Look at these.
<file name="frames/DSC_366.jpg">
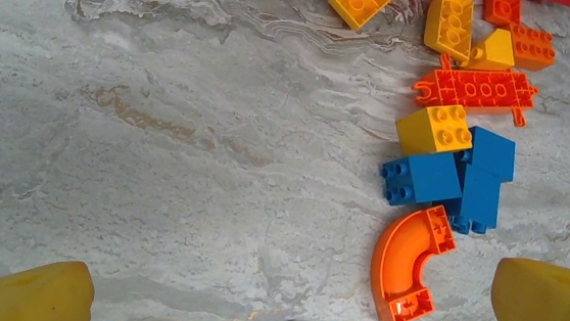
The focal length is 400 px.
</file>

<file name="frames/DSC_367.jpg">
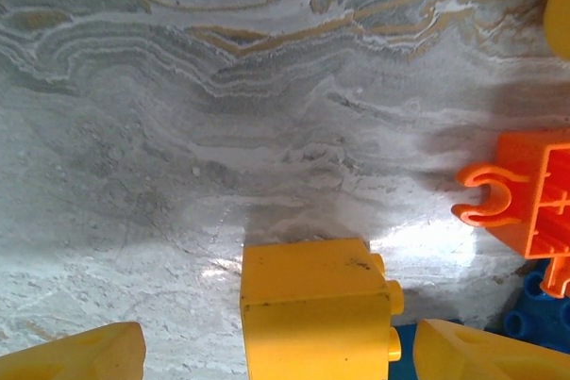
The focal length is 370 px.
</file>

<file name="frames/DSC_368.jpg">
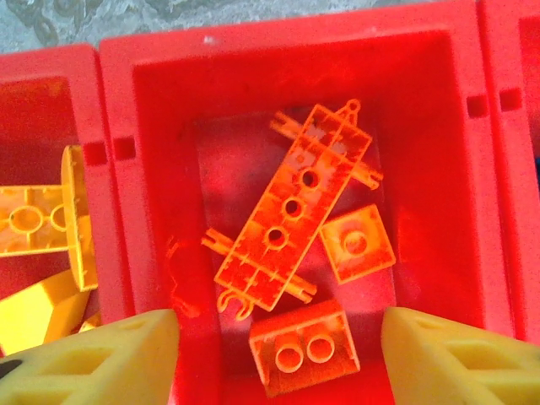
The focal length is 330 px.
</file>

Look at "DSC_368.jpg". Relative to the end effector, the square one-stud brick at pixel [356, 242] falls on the right.
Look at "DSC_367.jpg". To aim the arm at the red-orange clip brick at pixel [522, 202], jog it 6.4 centimeters to the right and 3.0 centimeters up.
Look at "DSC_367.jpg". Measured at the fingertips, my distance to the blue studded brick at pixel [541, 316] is 9.0 centimeters.
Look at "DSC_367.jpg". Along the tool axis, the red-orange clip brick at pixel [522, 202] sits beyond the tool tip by 1.9 centimeters.
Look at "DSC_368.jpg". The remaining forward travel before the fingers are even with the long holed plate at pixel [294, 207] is 7.6 centimeters.
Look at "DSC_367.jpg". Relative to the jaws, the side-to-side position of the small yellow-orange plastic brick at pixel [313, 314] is 0.9 centimeters to the right.
